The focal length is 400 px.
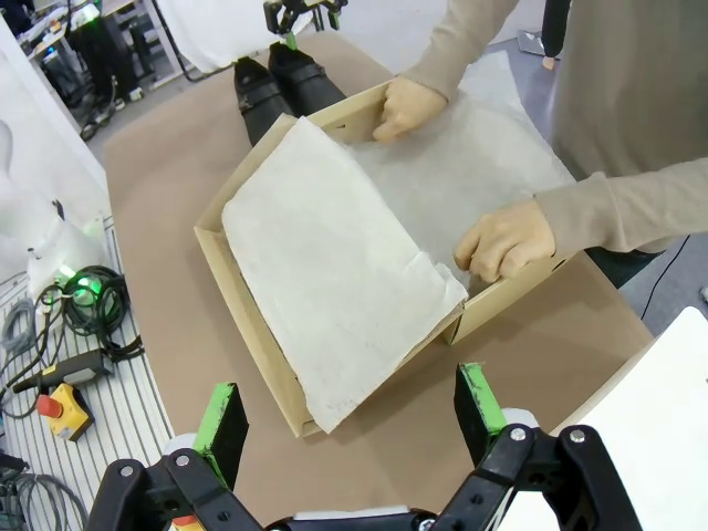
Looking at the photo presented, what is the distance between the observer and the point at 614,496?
0.221 feet

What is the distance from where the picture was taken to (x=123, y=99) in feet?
7.844

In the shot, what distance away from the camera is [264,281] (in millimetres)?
504

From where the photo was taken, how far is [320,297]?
449 millimetres

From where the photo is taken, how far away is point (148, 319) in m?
0.528

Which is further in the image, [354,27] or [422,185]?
[354,27]

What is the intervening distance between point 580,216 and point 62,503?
3.035 ft

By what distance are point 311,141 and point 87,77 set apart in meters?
3.163

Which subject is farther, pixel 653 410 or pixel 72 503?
pixel 72 503

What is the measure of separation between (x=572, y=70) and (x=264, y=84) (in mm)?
494

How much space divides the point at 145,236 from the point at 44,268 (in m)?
0.282

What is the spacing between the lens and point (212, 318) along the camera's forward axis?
0.517 metres

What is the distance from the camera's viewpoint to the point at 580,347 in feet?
1.435

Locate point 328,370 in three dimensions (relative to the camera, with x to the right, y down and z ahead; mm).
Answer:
(-29, 105, 429)

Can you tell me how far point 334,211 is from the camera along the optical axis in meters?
0.445

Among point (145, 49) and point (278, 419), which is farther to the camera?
point (145, 49)

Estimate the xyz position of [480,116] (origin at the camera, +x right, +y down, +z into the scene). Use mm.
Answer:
(179, -224, 521)

